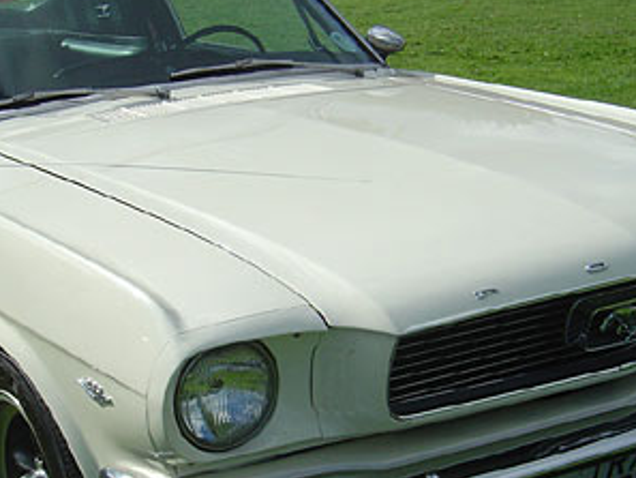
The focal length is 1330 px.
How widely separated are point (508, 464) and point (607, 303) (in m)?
0.41

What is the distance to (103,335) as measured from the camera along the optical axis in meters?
2.57

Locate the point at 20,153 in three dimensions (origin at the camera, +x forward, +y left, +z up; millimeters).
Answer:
(3443, 777, 224)

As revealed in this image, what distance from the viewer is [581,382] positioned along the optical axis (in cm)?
284

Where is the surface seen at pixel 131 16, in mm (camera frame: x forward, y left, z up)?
(4167, 585, 698)

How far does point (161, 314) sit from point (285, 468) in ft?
1.30

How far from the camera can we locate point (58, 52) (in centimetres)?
397

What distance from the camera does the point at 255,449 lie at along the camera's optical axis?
2.53 metres

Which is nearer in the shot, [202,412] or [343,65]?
[202,412]

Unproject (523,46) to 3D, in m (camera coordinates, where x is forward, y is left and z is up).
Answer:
(12.70, -1.94, 1.82)

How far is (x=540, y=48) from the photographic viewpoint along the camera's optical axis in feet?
41.1

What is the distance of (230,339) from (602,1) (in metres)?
14.1

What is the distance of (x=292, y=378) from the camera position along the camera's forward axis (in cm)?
255

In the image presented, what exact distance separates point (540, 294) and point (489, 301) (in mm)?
124

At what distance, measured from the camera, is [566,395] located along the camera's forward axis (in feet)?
9.47

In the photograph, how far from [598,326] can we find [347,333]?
0.63 m

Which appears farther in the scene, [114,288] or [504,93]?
[504,93]

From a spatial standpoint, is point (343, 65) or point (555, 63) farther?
point (555, 63)

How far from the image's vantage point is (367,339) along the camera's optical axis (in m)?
2.54

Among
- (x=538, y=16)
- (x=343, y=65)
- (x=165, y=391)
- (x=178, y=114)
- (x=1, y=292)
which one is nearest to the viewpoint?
(x=165, y=391)

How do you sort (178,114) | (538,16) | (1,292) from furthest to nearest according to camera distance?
(538,16) → (178,114) → (1,292)

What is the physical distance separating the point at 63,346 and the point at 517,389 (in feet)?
3.09

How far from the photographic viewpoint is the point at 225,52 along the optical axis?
14.2 feet
